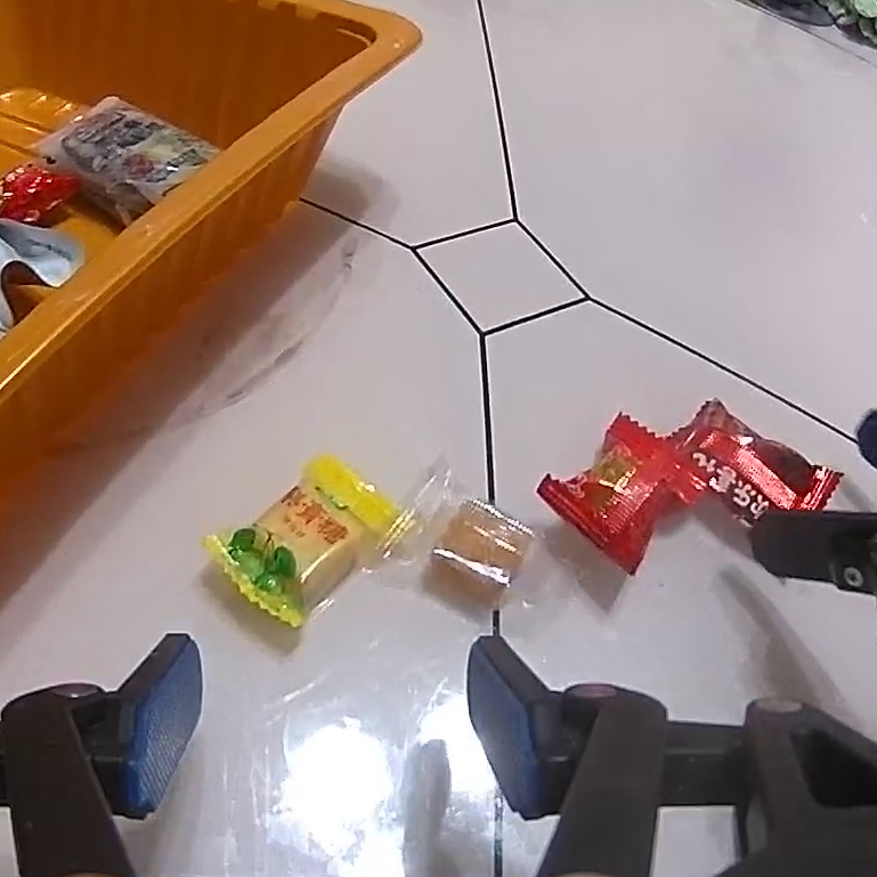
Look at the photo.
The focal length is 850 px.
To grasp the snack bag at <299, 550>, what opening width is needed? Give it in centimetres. 2.5
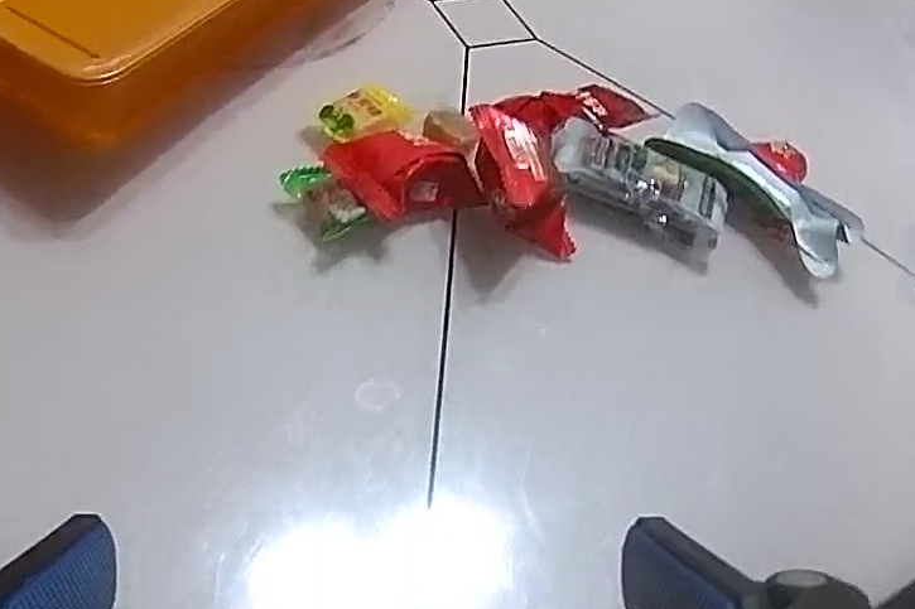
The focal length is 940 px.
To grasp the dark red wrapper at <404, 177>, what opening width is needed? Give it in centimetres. 3.7
